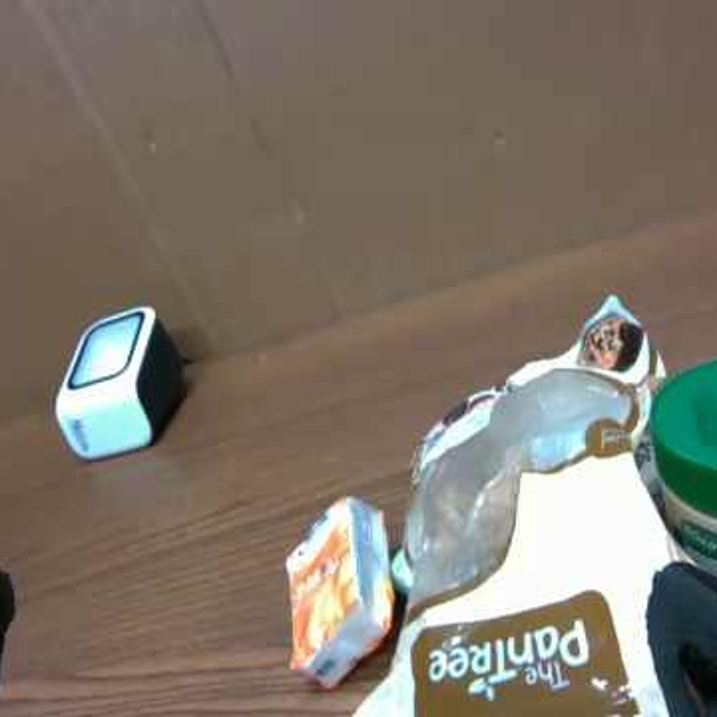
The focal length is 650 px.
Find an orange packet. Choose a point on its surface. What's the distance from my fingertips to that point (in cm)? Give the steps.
Where the fingertips would meet: pixel (339, 593), depth ≈ 9.5 cm
Orange packet: pixel (339, 578), depth ≈ 29.4 cm
Forward = object depth - fingertip depth = 29.4 - 9.5 = 19.9 cm
Right of the fingertips ≈ 0.0 cm
Down from the fingertips ≈ 6.7 cm
Total distance = √(forward² + right² + down²) = √(19.9² + 0.0² + 6.7²) = 21.0 cm
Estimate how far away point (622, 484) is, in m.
0.213
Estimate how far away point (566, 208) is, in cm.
57.0
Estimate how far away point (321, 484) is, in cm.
43.1
